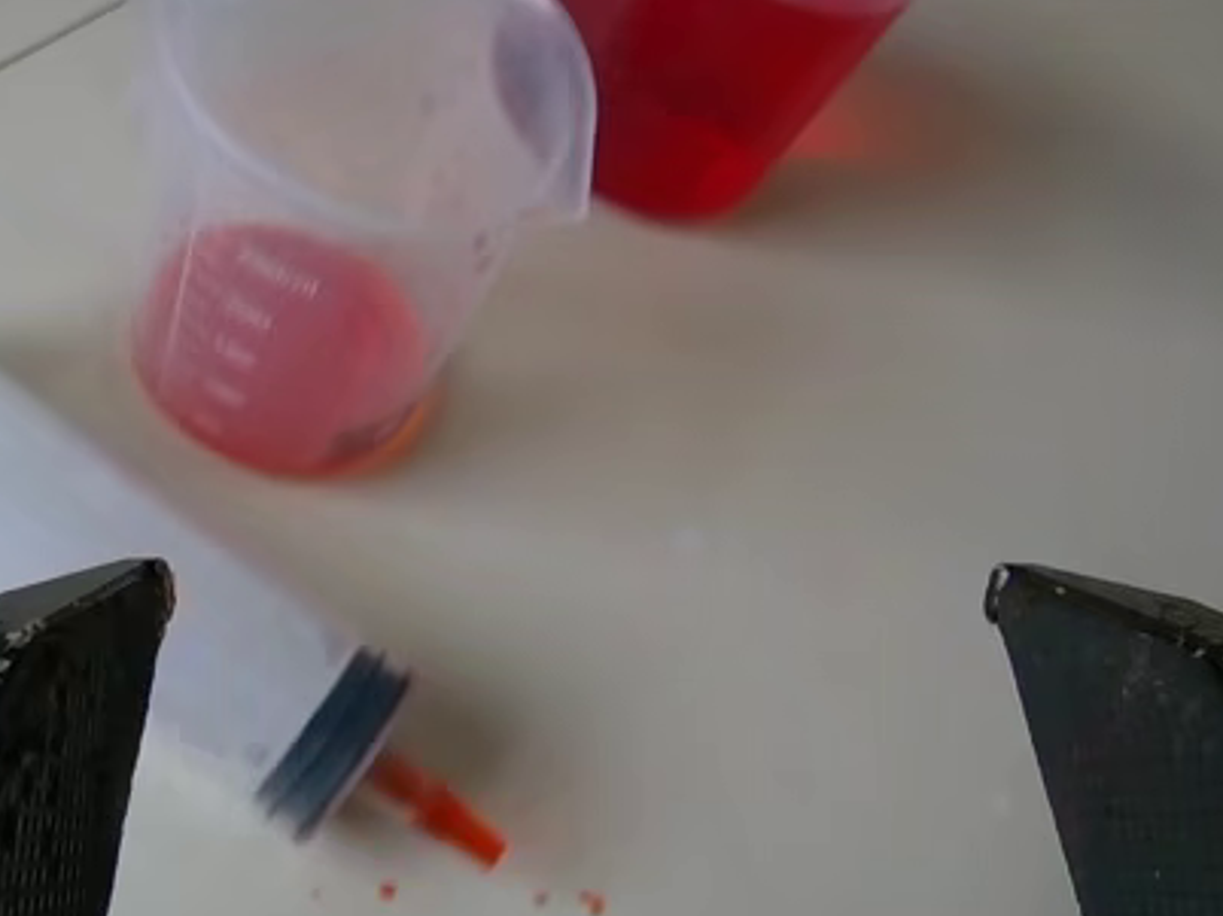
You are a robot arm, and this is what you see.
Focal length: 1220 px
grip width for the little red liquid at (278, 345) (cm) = 5.8
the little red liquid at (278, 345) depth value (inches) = 8.7
